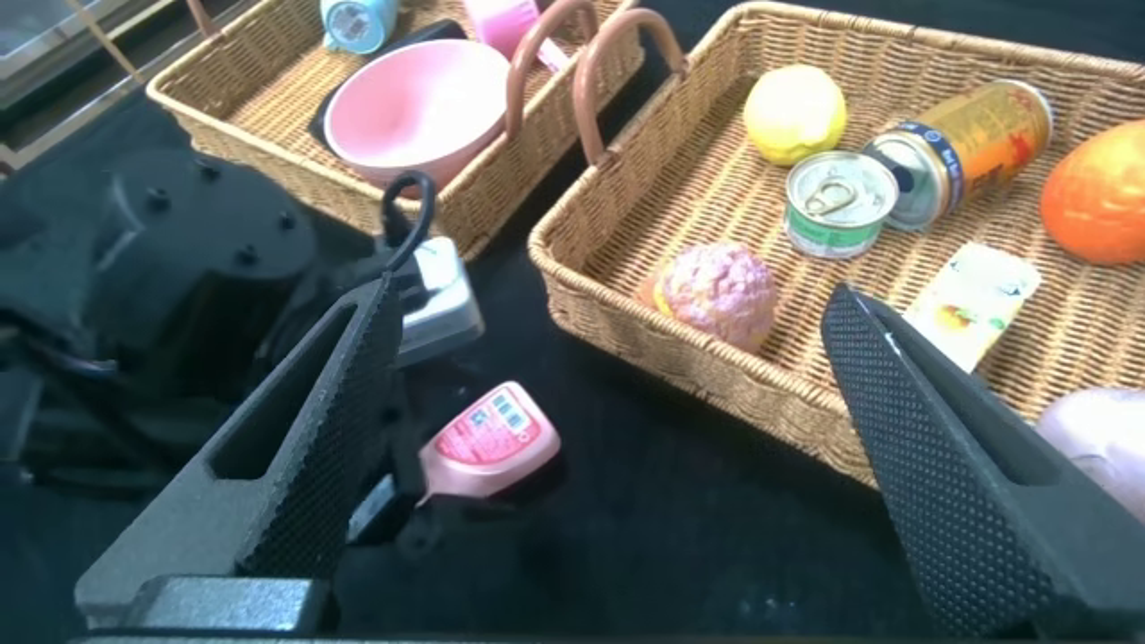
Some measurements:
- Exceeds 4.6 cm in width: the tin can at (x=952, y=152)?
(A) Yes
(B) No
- (A) Yes
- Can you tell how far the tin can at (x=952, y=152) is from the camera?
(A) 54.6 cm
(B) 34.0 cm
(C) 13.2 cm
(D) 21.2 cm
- (B) 34.0 cm
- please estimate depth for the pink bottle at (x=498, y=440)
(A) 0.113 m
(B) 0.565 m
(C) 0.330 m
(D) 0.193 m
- (C) 0.330 m
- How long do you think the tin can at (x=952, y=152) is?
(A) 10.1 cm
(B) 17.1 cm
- (A) 10.1 cm
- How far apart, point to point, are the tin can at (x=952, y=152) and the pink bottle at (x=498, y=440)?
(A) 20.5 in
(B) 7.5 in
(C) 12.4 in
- (C) 12.4 in
